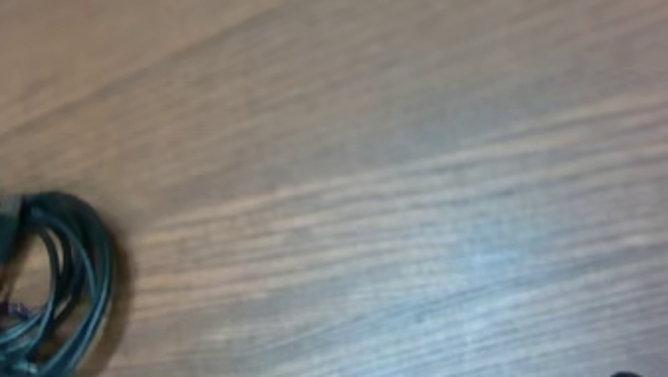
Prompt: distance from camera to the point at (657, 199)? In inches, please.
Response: Its depth is about 12.0 in.

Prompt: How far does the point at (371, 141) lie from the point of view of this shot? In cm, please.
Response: 34.6 cm from the camera.

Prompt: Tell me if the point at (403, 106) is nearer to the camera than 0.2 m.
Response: No.

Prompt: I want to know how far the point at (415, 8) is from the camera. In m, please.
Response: I'd say 0.368 m.

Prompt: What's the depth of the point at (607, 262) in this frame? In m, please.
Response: About 0.300 m.

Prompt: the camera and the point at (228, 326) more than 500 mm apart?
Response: No.

